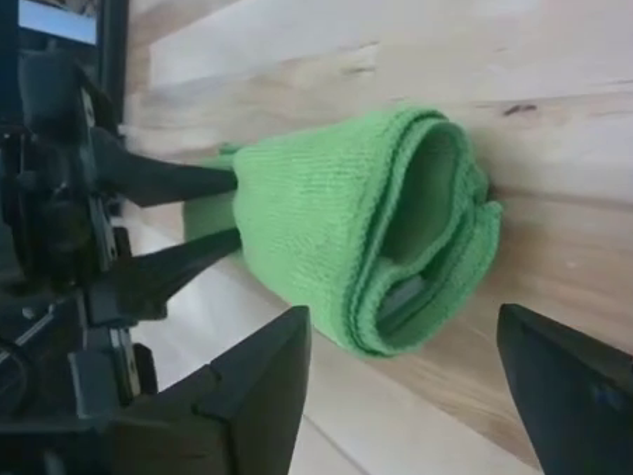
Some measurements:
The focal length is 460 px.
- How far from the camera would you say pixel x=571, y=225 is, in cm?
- 12.3 cm
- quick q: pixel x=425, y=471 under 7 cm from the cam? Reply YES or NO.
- NO
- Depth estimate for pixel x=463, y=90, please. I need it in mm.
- 155 mm
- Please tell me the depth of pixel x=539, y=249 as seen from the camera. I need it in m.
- 0.131 m
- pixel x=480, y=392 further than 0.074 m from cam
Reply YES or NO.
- YES
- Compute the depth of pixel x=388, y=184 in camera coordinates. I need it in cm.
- 12.7 cm
